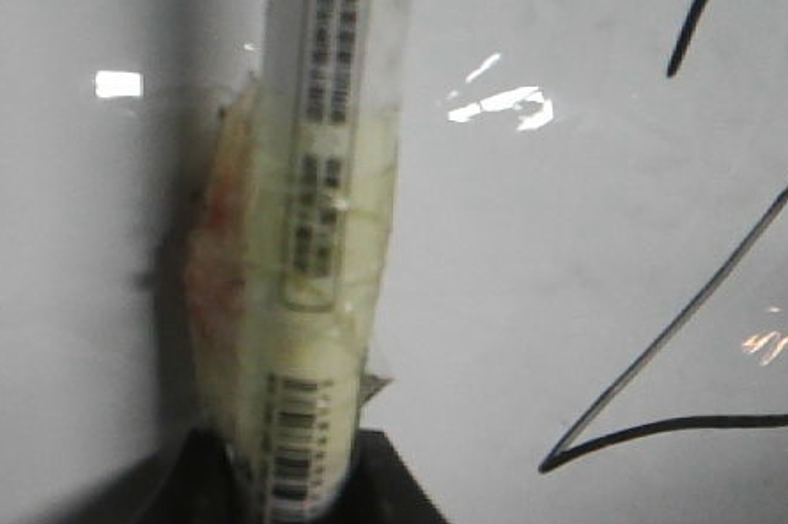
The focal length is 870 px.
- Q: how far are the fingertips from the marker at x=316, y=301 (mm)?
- roughly 40 mm
